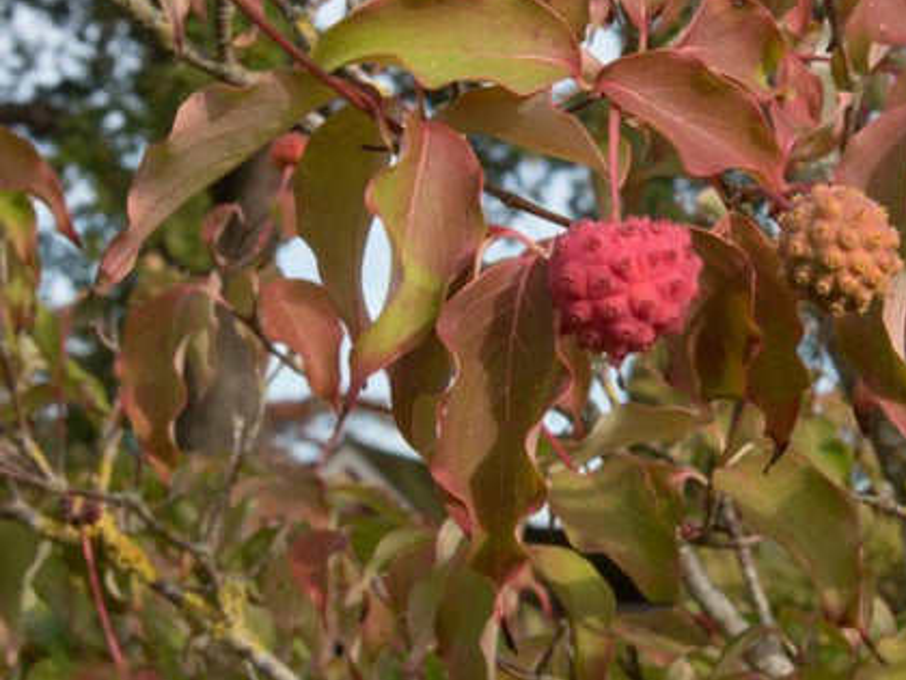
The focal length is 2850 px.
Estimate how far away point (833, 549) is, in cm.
61.7
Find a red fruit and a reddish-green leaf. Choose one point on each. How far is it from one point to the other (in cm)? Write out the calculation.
Red fruit: at (622, 283), depth: about 48.4 cm
Reddish-green leaf: at (497, 402), depth: about 49.8 cm
Offset across the image: about 3.0 cm
Depth offset = 49.8 - 48.4 = 1.4 cm
Straight-line distance = sqrt(offset across the image^2 + depth offset^2) = sqrt(3.0^2 + 1.4^2) = 3.3 cm
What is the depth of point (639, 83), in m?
0.514
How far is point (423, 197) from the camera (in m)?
0.500
